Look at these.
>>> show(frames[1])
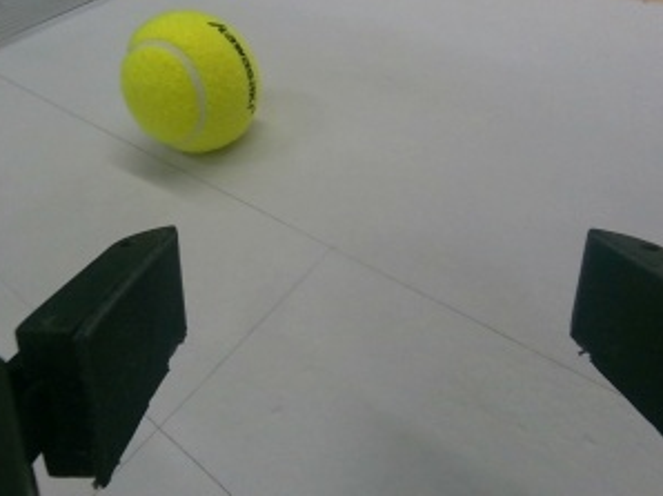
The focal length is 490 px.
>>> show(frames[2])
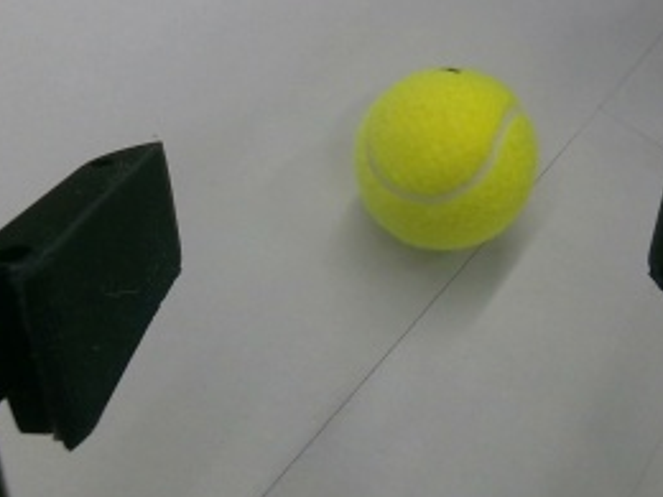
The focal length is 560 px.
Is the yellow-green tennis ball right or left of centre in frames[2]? Right.
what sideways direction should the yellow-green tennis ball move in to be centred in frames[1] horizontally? Right.
